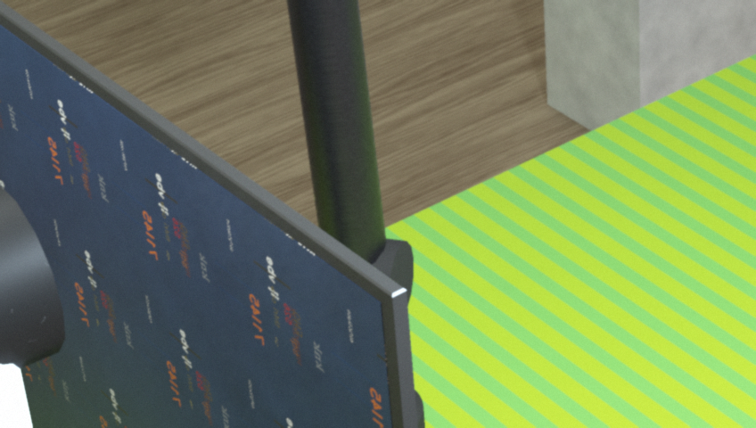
Q1. Where along the depth axis is point [132, 84], counting from the camera (meters)? Round it.
A1. 3.6 m

Q2. Where along the depth axis is point [268, 285], counting from the camera (meters)? Round it.
A2. 1.1 m

Q3. Where along the depth axis is point [44, 356], counting from the camera (meters)? Round it.
A3. 1.0 m

Q4. Where along the depth axis is point [420, 399], counting from the camera (meters)? Round it.
A4. 1.7 m

Q5. Where along the depth axis is point [366, 388], counting from the camera (meters)? Round it.
A5. 1.0 m

